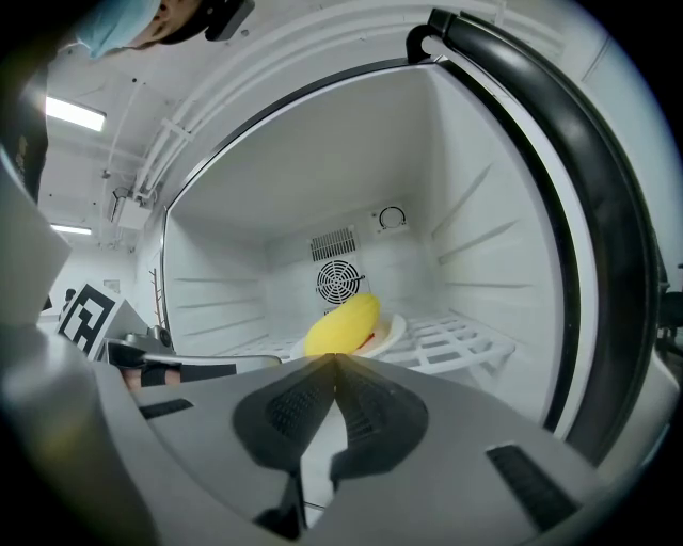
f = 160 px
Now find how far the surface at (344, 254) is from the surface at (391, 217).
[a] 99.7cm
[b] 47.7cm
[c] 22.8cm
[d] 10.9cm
d
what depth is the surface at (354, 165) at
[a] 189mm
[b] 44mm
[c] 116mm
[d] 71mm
a
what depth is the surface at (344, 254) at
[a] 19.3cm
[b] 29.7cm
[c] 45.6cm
b
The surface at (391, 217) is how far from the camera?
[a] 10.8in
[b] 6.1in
a
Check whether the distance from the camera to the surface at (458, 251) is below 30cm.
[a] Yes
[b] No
a
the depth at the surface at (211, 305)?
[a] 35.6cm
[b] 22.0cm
b
